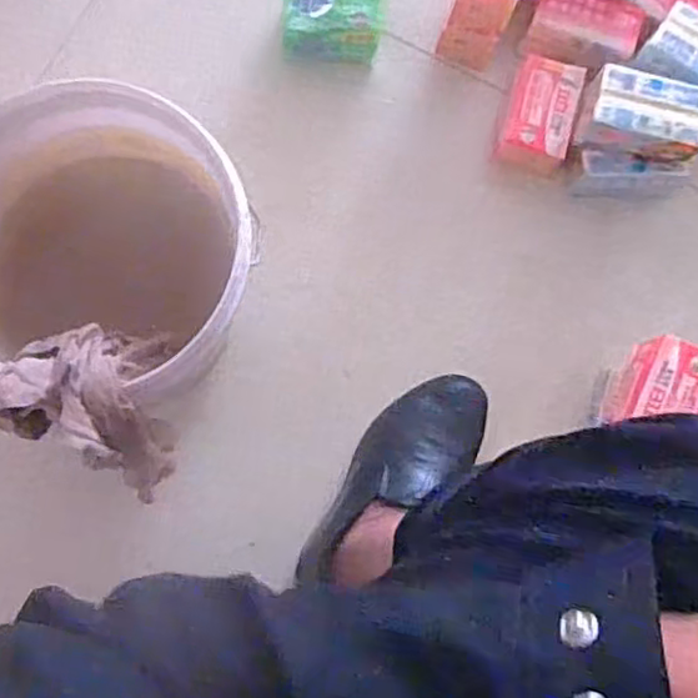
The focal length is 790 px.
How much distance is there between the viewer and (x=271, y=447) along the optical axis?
0.885 meters

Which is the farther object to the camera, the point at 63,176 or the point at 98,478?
the point at 98,478

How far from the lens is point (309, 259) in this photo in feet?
3.012

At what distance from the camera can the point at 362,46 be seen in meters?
0.858

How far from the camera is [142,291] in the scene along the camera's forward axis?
2.672ft

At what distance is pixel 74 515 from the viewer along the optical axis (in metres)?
0.807

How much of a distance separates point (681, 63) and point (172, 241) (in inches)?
21.02

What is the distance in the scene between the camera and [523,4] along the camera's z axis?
87.8 centimetres

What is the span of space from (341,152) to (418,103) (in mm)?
105

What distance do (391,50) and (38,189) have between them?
0.439m

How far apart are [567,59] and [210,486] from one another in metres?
0.598

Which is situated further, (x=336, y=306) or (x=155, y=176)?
(x=336, y=306)

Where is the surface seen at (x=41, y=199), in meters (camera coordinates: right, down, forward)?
(-0.281, -0.137, 0.692)

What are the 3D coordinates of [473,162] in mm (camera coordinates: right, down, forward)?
(143, -218, 944)

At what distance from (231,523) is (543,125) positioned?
1.753 ft

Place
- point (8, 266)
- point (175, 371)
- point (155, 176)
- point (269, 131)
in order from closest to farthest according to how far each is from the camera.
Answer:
1. point (175, 371)
2. point (8, 266)
3. point (155, 176)
4. point (269, 131)

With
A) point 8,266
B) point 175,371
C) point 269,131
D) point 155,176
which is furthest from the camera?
point 269,131

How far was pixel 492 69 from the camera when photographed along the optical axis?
91.6 cm

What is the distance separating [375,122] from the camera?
0.914 m

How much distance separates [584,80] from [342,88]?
0.257m

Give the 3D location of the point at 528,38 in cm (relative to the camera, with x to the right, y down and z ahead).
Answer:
(19.3, -33.8, 87.8)

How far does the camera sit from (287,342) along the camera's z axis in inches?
35.79

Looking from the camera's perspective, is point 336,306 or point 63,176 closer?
point 63,176
